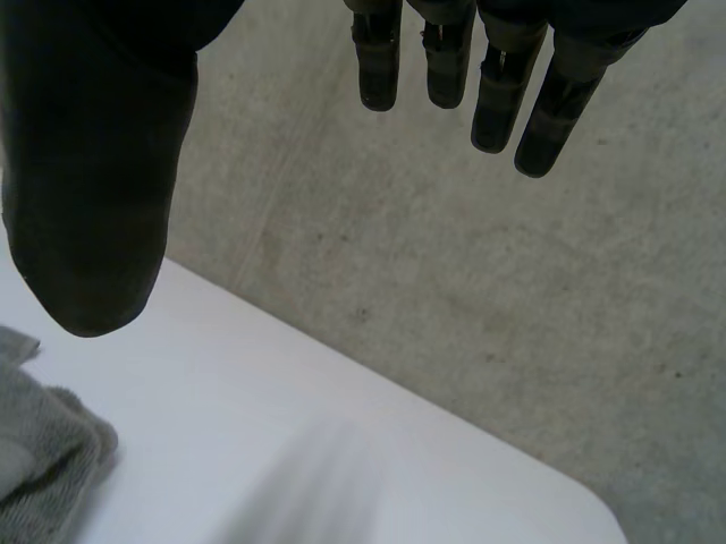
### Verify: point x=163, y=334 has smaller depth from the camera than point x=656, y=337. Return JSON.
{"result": true}

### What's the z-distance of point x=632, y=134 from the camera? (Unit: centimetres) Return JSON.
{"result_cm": 59.4}

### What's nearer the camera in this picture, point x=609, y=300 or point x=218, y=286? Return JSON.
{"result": "point x=609, y=300"}

